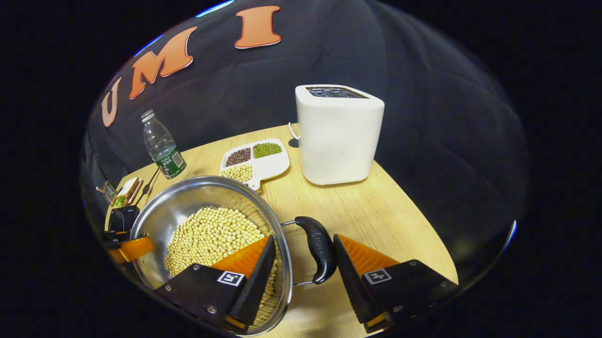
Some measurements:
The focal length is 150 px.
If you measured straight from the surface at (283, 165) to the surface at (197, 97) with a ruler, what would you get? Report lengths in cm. 44.8
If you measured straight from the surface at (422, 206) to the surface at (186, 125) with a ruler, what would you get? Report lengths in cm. 99.7
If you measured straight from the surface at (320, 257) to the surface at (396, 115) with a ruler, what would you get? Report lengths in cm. 58.2
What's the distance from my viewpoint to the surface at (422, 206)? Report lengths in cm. 45.4
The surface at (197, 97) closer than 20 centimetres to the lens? no
